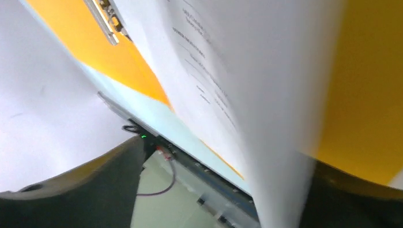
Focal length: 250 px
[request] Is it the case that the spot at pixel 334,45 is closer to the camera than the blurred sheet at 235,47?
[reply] yes
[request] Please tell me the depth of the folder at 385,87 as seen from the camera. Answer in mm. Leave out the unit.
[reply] 95
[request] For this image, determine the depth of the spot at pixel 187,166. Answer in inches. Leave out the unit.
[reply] 24.2
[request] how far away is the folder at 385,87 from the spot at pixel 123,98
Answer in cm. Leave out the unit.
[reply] 51.2
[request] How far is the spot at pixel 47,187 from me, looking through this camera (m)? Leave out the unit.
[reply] 0.073
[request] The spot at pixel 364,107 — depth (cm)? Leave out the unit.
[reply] 10.8
